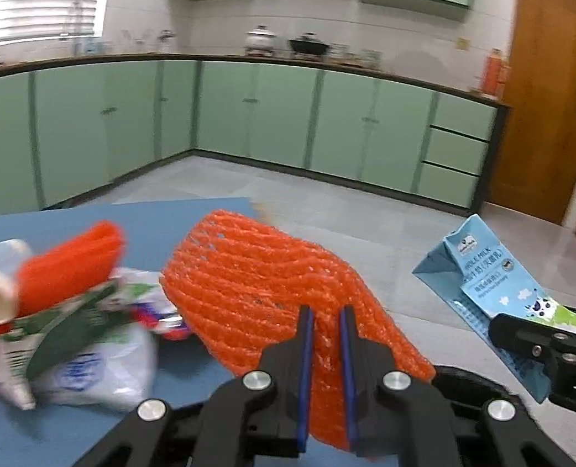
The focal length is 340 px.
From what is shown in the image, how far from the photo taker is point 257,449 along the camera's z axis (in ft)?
0.215

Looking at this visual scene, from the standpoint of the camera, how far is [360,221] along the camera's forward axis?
5.871 ft

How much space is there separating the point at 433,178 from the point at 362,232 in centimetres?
72.3

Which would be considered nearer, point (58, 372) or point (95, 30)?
point (58, 372)

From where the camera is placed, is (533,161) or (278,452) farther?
(533,161)

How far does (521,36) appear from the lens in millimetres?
1793

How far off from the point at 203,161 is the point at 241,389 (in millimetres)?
2573

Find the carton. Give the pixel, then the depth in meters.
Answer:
(490, 281), 0.166 meters

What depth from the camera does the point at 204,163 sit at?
244.7cm

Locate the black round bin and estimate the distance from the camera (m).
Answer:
[474,389], 0.476 m

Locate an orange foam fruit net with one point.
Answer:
(263, 281)

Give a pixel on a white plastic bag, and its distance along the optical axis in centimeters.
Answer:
[98,364], 20.4 centimeters

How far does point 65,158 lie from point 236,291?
1801 millimetres

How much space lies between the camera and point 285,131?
224.0 centimetres

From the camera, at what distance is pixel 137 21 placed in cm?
210.2

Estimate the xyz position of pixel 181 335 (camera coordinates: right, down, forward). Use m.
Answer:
(-0.083, 0.077, 0.242)

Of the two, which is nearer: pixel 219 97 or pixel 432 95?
pixel 432 95

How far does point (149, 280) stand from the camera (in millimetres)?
300

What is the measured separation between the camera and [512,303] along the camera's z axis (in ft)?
0.508

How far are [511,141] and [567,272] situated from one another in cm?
117.9

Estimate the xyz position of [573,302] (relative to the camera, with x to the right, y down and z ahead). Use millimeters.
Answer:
(1392, 348, 1209)
